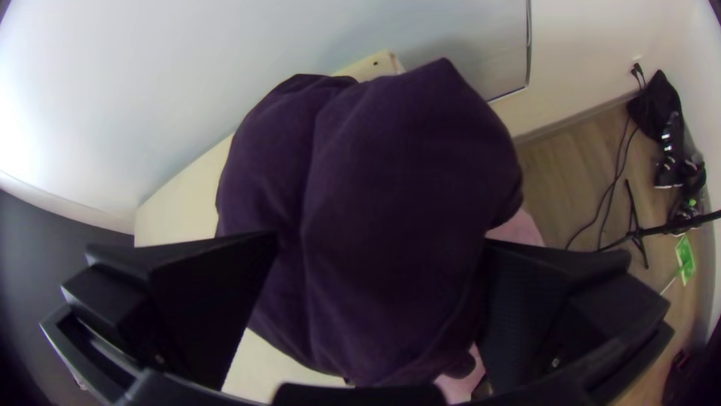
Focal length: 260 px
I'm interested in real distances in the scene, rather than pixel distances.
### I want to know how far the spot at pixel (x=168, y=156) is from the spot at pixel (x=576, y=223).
Just about 60.3 in.

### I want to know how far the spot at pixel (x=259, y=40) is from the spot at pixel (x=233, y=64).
Just about 2.7 in.

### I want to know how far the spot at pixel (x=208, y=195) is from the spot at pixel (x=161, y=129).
Just about 9.0 in.

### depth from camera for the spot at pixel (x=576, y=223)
Approximately 32.3 in.

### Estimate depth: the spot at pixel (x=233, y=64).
It's about 15.3 in away.

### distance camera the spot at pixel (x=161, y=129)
I'd estimate 19.0 in.

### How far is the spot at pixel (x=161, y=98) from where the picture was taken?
Maybe 15.8 in.

